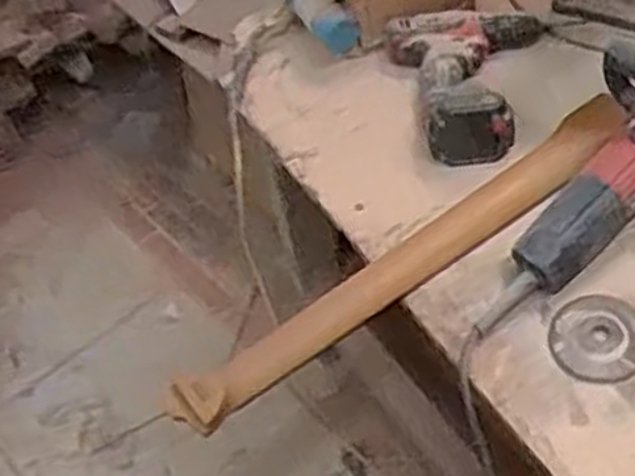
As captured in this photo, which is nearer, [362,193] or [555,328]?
[555,328]

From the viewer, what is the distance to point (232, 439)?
1586 mm

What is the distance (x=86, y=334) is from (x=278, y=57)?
0.854 m

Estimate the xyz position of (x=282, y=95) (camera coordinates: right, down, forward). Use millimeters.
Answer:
(-38, -163, 1077)

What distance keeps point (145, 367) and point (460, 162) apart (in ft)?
3.032

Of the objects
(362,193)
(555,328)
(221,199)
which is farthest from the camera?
(221,199)

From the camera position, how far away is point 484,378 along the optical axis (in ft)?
2.625

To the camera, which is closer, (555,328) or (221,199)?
(555,328)

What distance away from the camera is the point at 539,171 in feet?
3.027

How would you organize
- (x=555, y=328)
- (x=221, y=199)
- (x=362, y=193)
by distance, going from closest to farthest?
(x=555, y=328) → (x=362, y=193) → (x=221, y=199)

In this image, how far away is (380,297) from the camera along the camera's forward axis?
0.863 metres

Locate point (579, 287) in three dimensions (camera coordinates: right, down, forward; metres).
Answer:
(0.239, 0.046, 0.837)

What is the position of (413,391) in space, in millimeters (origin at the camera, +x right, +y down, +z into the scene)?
(154, 240, 1486)

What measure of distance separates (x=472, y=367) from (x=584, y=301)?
0.121 meters

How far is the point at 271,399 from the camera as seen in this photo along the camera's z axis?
159.2cm

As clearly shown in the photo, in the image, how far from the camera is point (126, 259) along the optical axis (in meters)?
1.851

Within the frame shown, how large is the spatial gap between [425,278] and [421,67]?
0.852 feet

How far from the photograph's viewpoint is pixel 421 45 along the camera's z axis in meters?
1.023

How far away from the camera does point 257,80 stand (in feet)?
3.633

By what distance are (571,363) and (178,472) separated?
0.949 m

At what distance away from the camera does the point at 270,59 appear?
111.5cm

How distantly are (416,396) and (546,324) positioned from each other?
2.260 feet

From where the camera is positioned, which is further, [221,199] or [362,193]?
[221,199]
